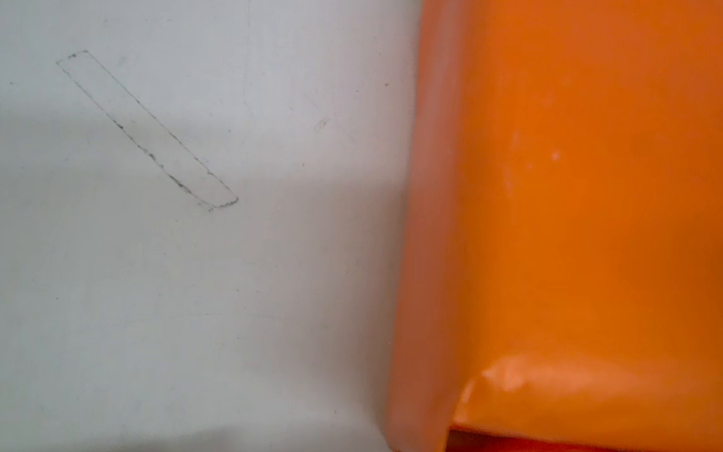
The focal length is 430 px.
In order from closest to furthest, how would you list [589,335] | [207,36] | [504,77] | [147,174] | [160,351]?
[589,335]
[504,77]
[160,351]
[147,174]
[207,36]

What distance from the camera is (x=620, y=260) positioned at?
0.255 ft

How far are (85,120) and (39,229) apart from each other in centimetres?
4.4

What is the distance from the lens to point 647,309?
7.3 centimetres

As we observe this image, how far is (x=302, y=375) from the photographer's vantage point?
134 millimetres

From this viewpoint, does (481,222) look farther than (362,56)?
No

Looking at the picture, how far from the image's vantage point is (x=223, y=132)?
0.175 m

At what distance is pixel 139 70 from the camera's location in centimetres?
18.6

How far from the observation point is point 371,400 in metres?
0.132

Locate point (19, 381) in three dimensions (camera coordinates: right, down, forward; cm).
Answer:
(-9.5, 4.2, 12.6)

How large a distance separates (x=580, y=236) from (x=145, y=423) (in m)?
0.124

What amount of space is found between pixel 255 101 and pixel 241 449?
4.91 inches

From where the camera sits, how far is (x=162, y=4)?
0.679 feet

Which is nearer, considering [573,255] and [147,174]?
[573,255]

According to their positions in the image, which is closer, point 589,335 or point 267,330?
point 589,335

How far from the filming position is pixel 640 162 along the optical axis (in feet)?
0.301

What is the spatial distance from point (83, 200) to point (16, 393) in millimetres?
60

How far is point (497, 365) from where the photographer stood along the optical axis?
65 mm

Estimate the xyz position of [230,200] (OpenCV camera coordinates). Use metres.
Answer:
(-0.046, -0.008, 0.161)

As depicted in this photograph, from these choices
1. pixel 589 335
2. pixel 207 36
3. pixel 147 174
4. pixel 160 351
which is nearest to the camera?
pixel 589 335

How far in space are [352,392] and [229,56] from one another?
0.468 ft

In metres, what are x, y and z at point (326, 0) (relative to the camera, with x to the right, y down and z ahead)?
(-0.015, -0.102, 0.223)

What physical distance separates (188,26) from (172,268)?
10.9 cm
